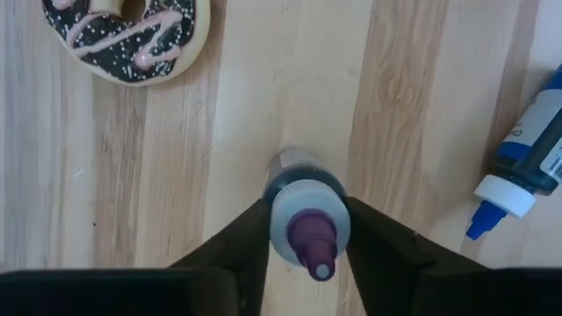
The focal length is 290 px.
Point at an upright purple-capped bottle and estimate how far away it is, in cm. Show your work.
Location: (307, 223)
Endpoints: (272, 219), (346, 208)
Apparent size = √((346 − 272)² + (219 − 208)²) = 75 px
Physical size ≈ 2.4 cm
Distance from the camera = focal length × physical size ÷ apparent size = 290 × 2.4 ÷ 75 = 9.3 cm
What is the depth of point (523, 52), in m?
0.189
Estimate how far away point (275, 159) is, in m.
0.181
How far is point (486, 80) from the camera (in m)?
0.190
